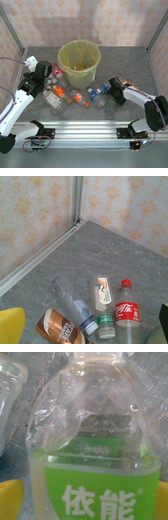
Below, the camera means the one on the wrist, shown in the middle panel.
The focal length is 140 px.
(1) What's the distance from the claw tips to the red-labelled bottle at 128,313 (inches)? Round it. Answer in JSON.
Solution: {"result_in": 11}
